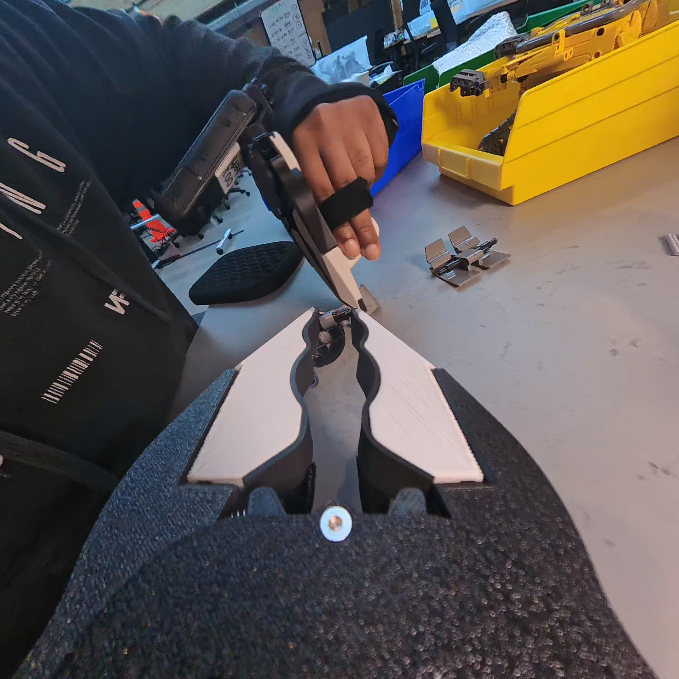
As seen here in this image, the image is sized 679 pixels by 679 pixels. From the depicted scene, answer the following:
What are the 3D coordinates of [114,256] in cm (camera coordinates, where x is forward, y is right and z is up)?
(27.0, -21.4, 7.9)

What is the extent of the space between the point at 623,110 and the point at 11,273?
513 mm

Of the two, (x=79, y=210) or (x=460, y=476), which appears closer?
(x=460, y=476)

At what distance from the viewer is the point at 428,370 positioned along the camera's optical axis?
94mm

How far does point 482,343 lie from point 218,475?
0.193 meters

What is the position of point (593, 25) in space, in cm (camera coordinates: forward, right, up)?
(25.6, 22.8, 28.2)

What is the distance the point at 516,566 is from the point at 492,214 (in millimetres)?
353

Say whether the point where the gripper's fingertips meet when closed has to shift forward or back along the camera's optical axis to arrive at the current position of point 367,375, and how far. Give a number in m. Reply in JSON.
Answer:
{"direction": "back", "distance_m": 0.049}

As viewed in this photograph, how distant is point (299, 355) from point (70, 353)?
0.211 metres

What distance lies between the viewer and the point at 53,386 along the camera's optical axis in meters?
0.194

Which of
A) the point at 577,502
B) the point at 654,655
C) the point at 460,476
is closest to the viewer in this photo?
the point at 460,476

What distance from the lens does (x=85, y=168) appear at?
264 mm

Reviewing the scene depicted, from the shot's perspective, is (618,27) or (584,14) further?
(584,14)

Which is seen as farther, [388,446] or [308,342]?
[308,342]

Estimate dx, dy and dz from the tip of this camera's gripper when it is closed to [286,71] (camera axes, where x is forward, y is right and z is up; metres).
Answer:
(0.113, -0.049, 0.235)

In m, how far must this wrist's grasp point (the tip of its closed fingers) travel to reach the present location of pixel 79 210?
0.266

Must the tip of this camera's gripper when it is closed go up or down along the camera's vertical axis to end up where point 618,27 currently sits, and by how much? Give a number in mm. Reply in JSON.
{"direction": "up", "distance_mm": 258}

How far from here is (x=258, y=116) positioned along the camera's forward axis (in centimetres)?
21.9

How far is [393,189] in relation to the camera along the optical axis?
18.72 inches

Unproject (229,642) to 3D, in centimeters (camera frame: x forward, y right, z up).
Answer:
(3.9, -1.5, -4.1)

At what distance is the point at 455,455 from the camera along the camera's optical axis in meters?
0.068

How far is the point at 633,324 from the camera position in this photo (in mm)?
175

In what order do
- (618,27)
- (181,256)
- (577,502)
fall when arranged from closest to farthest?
1. (577,502)
2. (618,27)
3. (181,256)

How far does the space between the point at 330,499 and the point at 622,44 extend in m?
0.443

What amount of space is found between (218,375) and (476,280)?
26.3 centimetres

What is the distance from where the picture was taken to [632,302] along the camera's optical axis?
0.607ft

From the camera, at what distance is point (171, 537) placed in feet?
0.174
